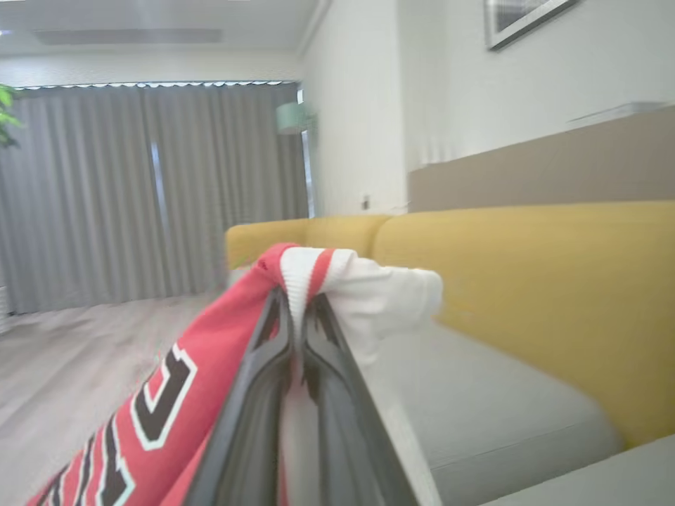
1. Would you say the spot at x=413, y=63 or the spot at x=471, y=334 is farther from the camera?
The spot at x=413, y=63.
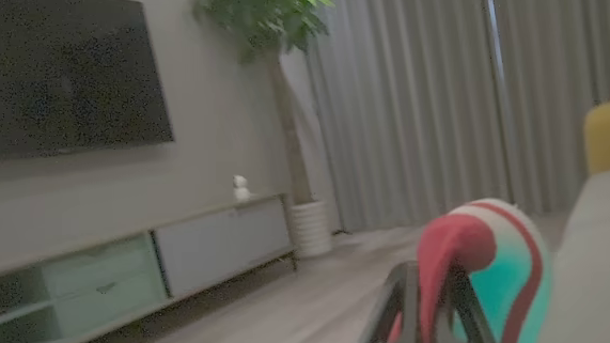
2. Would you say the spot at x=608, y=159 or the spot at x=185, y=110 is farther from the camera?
The spot at x=185, y=110.
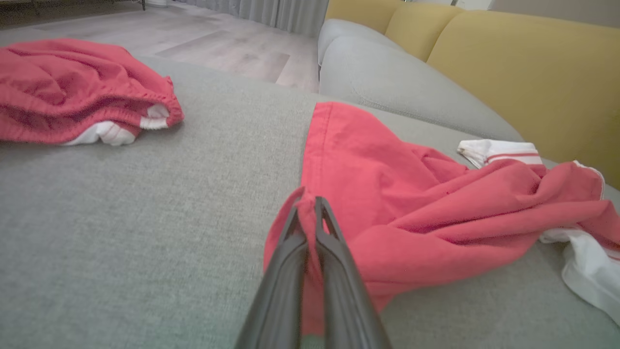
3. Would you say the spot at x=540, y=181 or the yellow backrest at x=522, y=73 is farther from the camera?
The yellow backrest at x=522, y=73.
